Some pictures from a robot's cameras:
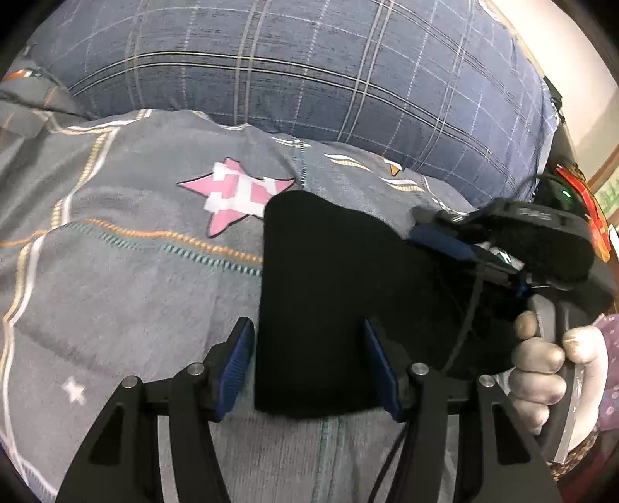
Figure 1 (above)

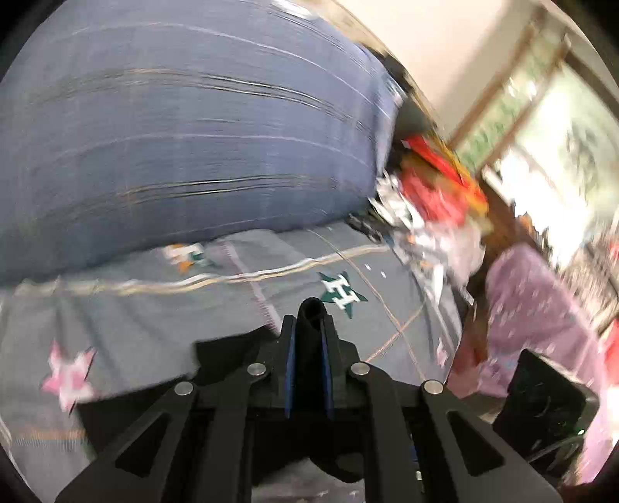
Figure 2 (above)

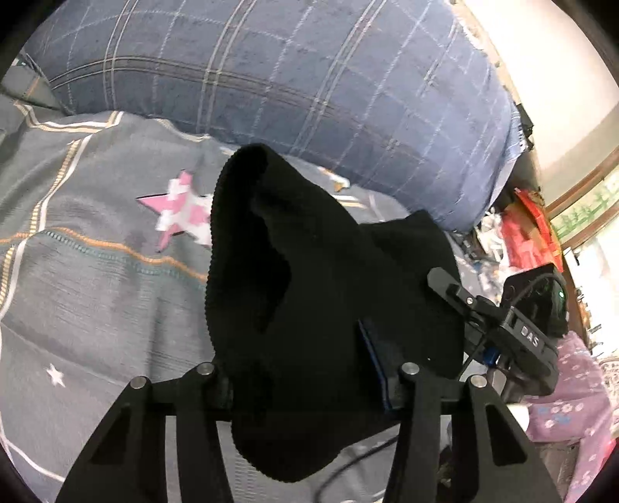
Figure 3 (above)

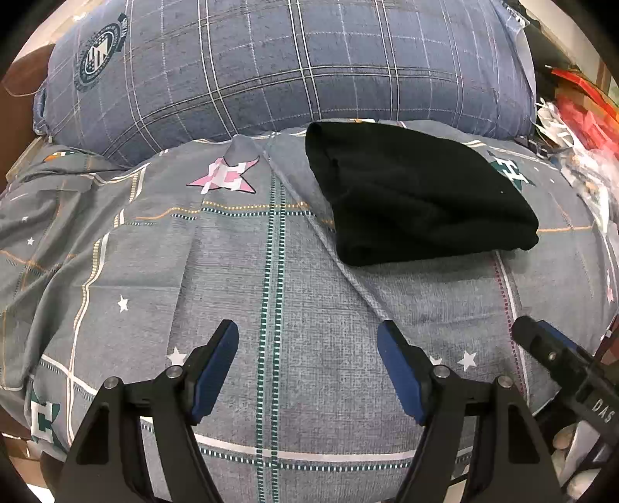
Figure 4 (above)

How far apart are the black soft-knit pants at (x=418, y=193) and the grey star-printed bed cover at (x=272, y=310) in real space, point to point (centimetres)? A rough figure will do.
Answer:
approx 13 cm
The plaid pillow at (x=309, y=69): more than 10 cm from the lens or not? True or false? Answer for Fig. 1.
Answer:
true
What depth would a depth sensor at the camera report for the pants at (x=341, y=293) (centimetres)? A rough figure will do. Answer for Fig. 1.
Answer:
It's 14 cm away.
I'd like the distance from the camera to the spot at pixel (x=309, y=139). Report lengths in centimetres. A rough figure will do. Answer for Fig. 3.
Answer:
Somewhere near 34 cm.
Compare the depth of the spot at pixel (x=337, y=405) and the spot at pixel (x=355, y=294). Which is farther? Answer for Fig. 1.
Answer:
The more distant is the spot at pixel (x=355, y=294).
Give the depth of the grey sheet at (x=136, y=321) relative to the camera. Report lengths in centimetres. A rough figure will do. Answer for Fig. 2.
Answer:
Roughly 22 cm from the viewpoint.
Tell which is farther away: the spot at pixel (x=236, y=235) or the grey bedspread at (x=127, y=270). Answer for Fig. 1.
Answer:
The farther one is the spot at pixel (x=236, y=235).
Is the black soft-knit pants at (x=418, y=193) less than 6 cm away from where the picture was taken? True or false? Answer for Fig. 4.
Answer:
false
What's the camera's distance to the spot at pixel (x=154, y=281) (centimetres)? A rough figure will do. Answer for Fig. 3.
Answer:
Somewhere near 15 cm.
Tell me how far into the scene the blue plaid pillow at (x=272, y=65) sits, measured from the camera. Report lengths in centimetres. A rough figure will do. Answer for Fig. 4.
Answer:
Around 29 cm.
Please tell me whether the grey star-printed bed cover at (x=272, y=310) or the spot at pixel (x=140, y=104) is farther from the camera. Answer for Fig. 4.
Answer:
That would be the spot at pixel (x=140, y=104).
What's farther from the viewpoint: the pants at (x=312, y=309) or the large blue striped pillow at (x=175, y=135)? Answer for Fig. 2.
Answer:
The large blue striped pillow is further away.
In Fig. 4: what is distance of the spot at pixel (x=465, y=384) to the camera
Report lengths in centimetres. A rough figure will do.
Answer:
6 cm or so.
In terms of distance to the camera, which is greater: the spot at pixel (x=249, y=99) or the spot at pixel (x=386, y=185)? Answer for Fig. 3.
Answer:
That would be the spot at pixel (x=386, y=185).
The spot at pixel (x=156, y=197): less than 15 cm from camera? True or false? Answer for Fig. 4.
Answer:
false
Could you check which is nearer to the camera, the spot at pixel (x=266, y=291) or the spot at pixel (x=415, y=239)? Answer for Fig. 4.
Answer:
The spot at pixel (x=415, y=239) is closer to the camera.
